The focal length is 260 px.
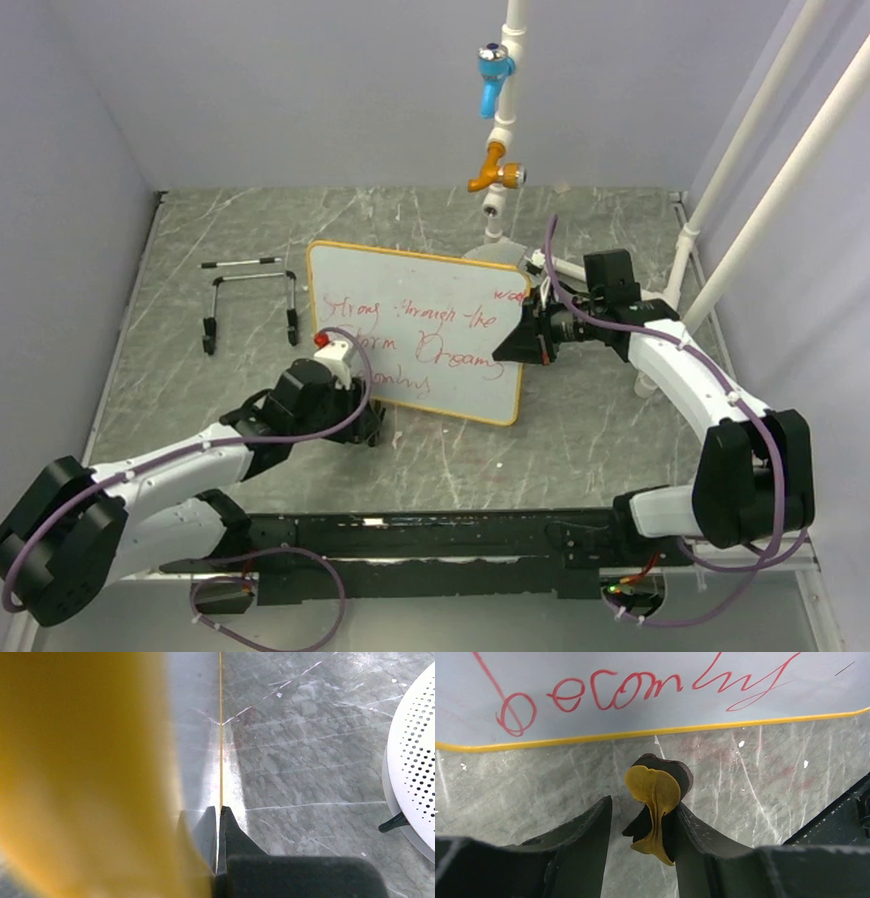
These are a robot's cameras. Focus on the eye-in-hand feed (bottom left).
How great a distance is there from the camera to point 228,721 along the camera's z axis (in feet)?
1.145

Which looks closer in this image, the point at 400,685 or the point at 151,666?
the point at 400,685

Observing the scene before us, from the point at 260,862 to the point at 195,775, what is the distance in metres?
0.297

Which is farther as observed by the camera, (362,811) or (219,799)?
(219,799)

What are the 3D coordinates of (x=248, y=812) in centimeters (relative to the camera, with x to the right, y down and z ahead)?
(3.7, 4.4, 30.8)

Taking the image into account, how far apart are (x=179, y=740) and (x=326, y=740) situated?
172mm

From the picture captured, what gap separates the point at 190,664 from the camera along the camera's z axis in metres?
0.348

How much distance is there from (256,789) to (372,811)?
0.124 metres

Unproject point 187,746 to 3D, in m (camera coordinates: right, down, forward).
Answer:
(-0.038, -0.036, 0.328)

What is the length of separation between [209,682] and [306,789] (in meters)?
0.203

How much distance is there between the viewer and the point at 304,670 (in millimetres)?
310

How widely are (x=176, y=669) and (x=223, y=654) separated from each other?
9.0 centimetres

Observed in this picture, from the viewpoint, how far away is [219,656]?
15.26 inches

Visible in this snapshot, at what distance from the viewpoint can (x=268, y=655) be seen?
1.118ft

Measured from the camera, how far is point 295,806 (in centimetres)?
28.2

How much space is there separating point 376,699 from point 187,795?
0.235m

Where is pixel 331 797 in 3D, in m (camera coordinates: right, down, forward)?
(0.119, 0.024, 0.265)

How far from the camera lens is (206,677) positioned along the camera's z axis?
36.6 centimetres

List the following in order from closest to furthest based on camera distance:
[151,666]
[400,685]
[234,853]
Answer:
1. [234,853]
2. [400,685]
3. [151,666]

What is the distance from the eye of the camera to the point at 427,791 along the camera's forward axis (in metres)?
0.174

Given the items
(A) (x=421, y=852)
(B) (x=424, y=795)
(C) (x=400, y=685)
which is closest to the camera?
(B) (x=424, y=795)

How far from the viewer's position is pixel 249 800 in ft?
1.017

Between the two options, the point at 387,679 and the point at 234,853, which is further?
the point at 387,679
